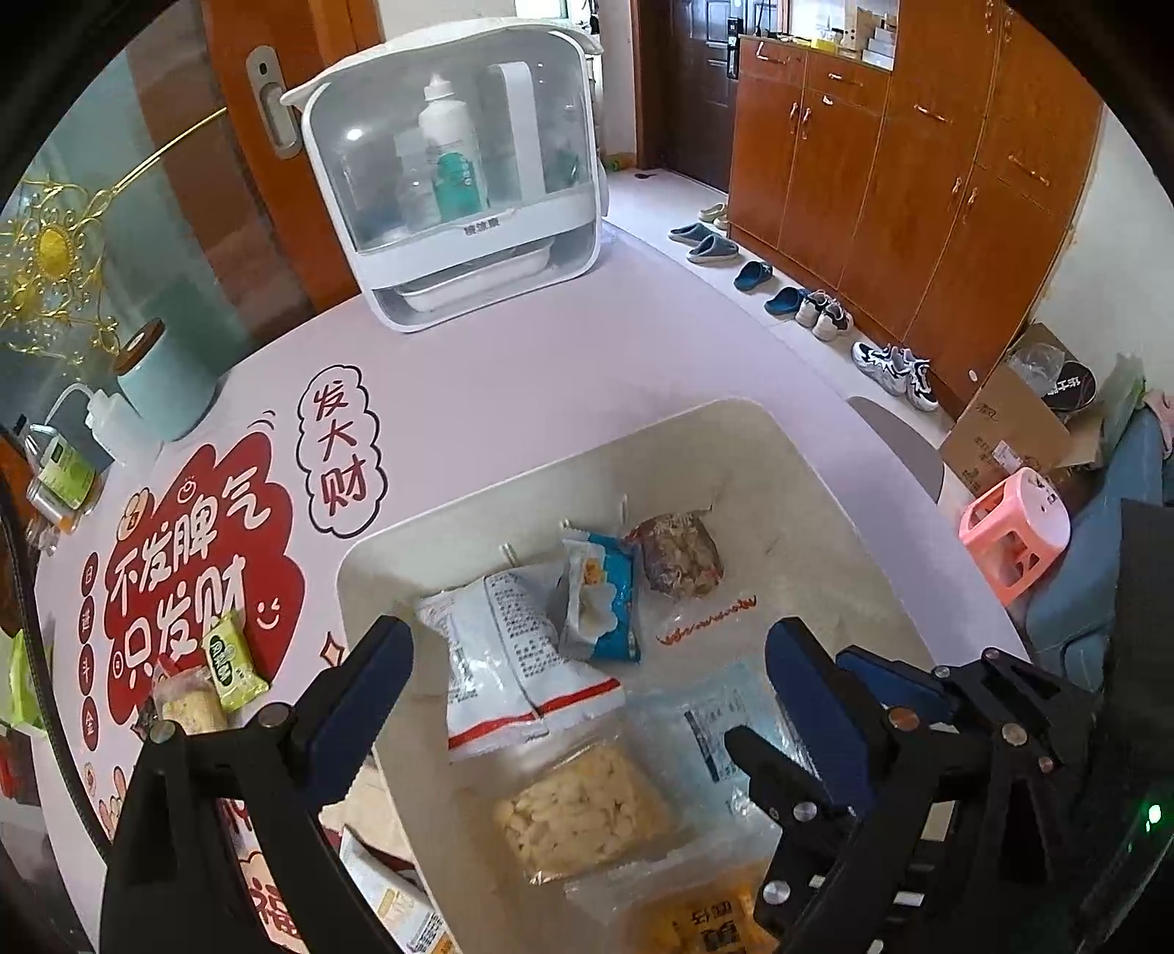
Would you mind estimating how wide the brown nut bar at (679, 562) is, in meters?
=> 0.044 m
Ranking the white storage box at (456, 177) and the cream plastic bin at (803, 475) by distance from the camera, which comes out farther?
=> The white storage box
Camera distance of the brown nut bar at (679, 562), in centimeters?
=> 24.6 cm
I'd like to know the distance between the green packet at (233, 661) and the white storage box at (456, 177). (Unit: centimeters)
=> 44.3 cm
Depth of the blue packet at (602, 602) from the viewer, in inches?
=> 9.4 in
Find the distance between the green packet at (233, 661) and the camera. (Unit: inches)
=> 9.4 in
